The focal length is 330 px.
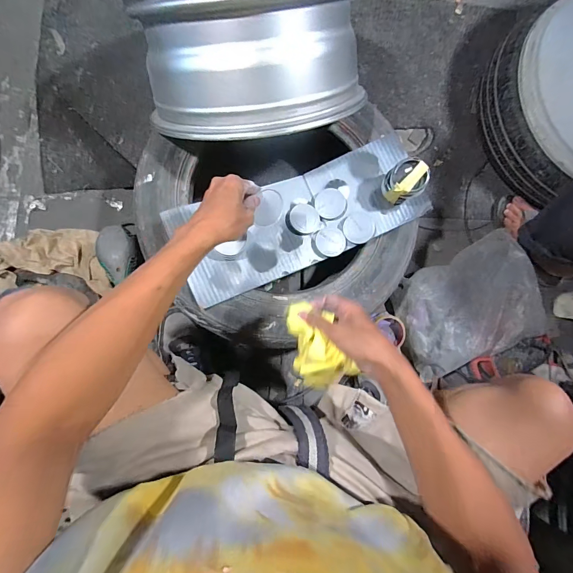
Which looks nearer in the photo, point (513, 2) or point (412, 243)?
point (412, 243)

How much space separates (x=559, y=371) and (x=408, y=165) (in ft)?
1.748

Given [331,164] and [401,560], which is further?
[331,164]

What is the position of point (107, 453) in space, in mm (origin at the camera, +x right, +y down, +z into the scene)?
(-188, 176, 352)

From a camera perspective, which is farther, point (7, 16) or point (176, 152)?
point (7, 16)

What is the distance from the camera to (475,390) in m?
0.451

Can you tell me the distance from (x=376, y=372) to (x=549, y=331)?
72.0cm

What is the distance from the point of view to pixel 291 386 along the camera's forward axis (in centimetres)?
76.5

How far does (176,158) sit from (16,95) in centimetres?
45.3

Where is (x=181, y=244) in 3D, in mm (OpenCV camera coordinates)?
(-114, -46, 365)

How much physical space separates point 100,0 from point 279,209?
714mm

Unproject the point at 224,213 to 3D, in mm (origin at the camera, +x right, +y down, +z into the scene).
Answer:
(-75, -89, 407)

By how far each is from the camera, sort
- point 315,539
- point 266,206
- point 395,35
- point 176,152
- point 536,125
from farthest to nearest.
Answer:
point 395,35 > point 536,125 > point 176,152 > point 266,206 > point 315,539

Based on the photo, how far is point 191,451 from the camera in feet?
1.328

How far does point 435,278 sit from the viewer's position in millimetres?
738

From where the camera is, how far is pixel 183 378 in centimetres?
49.1

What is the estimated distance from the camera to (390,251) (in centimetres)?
64.7

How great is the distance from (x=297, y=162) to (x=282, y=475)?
2.159ft

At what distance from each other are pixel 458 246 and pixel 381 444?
22.17 inches

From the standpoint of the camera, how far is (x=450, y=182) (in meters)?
0.856

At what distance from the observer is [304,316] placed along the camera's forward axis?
0.469 metres

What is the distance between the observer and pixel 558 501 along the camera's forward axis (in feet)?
2.699

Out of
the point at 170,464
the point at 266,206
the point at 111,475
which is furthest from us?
the point at 266,206
